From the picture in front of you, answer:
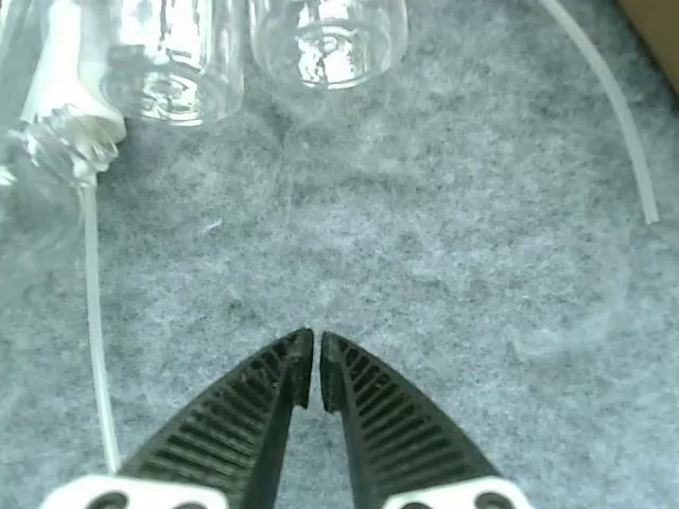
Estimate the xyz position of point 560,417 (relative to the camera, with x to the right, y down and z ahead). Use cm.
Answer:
(5.6, 4.4, 12.9)

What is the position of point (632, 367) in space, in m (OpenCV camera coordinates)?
(0.076, 0.030, 0.130)

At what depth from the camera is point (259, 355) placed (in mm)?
113

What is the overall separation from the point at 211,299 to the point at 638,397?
0.398 feet

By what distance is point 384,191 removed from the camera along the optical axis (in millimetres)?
142

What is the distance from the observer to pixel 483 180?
0.461 ft

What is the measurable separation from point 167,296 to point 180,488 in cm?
7.9

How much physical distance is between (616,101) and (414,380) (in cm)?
10.1

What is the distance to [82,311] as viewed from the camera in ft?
0.471

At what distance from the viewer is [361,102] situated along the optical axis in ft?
0.481

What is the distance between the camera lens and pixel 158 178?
0.148 m

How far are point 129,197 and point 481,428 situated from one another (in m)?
0.124

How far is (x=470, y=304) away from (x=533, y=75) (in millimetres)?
71

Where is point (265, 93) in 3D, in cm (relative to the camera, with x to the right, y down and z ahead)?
(-2.7, -5.0, 14.9)

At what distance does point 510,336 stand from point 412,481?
0.065m

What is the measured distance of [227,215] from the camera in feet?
0.475

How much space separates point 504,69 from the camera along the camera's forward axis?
0.145 metres

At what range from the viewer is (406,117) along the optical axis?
0.476 feet
